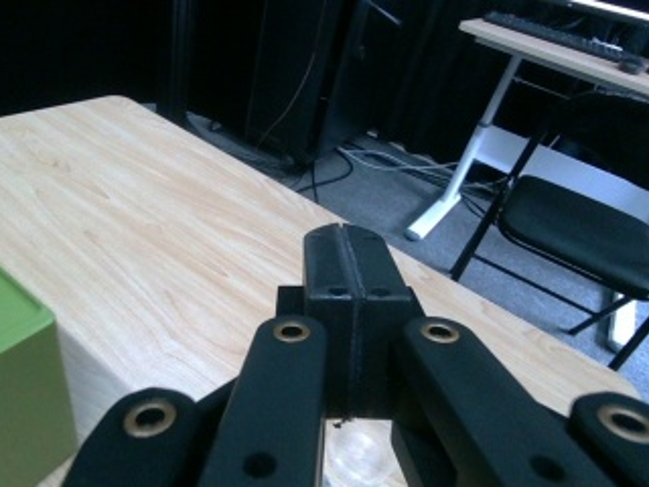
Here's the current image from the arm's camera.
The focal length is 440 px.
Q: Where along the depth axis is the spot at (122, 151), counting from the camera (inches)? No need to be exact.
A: Somewhere near 22 in.
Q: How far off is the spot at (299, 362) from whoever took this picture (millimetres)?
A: It's roughly 65 mm from the lens.
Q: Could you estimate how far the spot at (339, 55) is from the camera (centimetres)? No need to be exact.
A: About 157 cm from the camera.
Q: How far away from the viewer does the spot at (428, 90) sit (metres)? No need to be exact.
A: Close to 2.12 m.
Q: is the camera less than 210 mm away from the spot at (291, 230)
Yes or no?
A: No
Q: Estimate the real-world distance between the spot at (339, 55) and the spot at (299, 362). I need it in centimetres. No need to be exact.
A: That's roughly 165 cm.
